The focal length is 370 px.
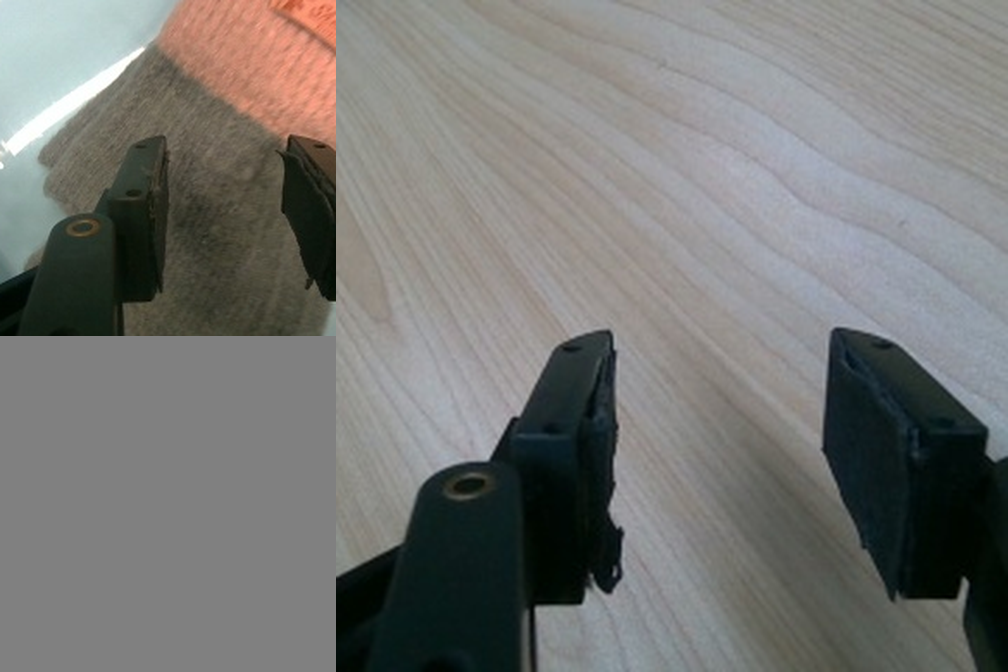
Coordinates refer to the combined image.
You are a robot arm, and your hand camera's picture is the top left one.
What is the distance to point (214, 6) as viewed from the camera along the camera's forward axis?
0.143 meters

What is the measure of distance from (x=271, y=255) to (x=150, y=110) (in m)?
0.069

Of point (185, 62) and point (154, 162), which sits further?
point (185, 62)

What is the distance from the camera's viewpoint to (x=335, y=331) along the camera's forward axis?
0.137m

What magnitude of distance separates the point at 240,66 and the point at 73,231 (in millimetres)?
95

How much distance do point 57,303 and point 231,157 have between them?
0.283 ft

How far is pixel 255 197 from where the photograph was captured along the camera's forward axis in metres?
0.131

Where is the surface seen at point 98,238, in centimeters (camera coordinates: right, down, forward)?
(-1.3, 1.3, 7.2)

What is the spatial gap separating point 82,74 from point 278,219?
92 millimetres

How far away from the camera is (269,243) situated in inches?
5.13

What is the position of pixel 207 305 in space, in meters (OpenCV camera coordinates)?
(0.015, 0.052, 0.138)

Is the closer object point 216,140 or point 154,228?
point 154,228

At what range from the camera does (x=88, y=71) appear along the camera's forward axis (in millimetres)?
147

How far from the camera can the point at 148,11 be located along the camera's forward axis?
0.146 m

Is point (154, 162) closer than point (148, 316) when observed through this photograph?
Yes

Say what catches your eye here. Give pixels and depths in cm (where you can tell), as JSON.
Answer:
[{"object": "grey knit", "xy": [216, 252], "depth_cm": 13.5}, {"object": "pink knitted band", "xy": [319, 62]}, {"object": "small sewn label", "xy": [326, 19], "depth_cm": 13.5}]

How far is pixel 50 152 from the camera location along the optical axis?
0.146 m

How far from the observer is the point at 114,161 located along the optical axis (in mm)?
135
